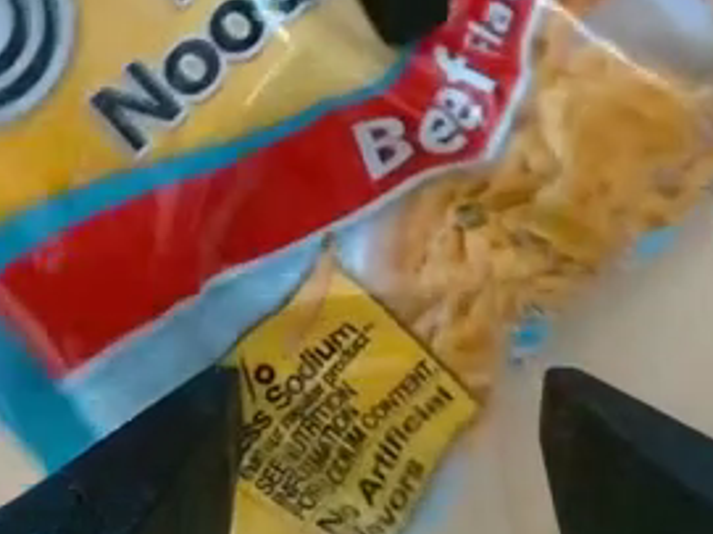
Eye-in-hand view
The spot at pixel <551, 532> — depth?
15.1 centimetres

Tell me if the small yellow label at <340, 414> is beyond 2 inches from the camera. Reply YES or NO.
YES

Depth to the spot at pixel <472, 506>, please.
15.5 centimetres

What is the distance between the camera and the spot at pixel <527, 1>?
11.8 centimetres

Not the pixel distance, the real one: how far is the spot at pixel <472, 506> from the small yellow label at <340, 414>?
5.2 centimetres

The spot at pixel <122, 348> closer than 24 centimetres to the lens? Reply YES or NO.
YES

